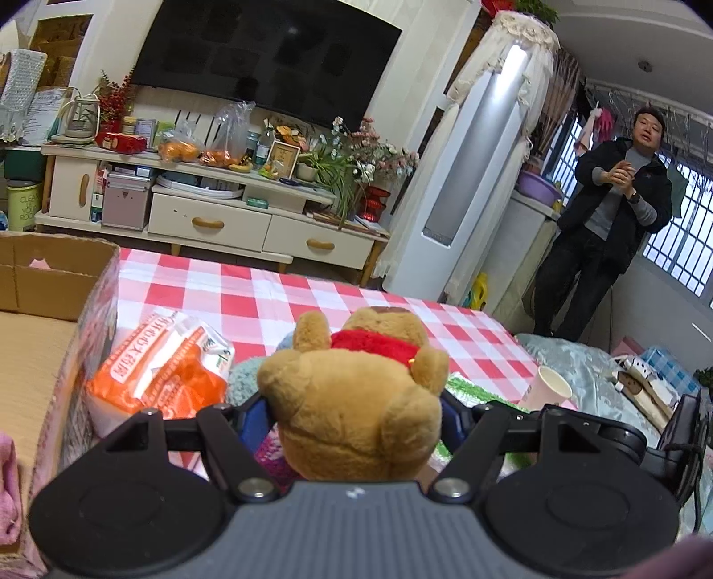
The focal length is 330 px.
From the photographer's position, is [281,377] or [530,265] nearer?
[281,377]

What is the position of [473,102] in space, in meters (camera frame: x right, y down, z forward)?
(0.518, -0.926, 1.192)

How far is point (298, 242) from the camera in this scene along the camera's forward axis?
1377 millimetres

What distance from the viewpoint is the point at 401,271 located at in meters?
1.544

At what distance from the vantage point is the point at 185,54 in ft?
3.056

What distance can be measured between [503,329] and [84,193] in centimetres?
151.7

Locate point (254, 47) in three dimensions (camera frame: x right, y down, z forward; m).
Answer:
(-0.429, -1.118, 1.026)

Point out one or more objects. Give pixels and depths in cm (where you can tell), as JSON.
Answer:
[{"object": "open cardboard box", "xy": [53, 311]}, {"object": "man", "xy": [611, 214], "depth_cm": 108.3}, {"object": "brown teddy bear", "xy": [356, 401]}, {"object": "TV cabinet", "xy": [209, 209], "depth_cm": 115.4}, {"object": "orange snack bag", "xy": [161, 369], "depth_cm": 19.5}, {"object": "teal fluffy ball", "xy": [243, 379], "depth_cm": 24.8}]

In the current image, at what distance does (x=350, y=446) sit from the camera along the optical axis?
100 mm

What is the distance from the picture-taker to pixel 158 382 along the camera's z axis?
191mm

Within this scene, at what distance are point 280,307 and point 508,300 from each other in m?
1.570

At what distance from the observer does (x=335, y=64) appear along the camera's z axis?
118.1cm

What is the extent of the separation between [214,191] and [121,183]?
0.384m

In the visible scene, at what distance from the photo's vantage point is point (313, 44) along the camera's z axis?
3.597 ft

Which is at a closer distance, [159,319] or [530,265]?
[159,319]

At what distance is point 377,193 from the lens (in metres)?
1.582

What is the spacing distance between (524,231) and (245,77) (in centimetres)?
161.4

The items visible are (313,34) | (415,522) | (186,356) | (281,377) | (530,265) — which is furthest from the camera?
(530,265)
